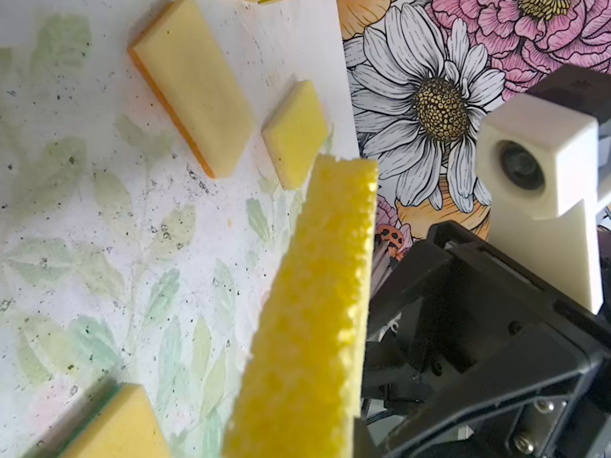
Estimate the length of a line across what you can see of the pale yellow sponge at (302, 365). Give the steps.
True size ≈ 1.7 cm
Edges: (248, 362), (360, 370)
Size in pixels = √((360 - 248)² + (370 - 362)²) = 112 px
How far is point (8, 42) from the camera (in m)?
0.230
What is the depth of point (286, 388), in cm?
6.5
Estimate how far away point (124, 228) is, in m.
0.287
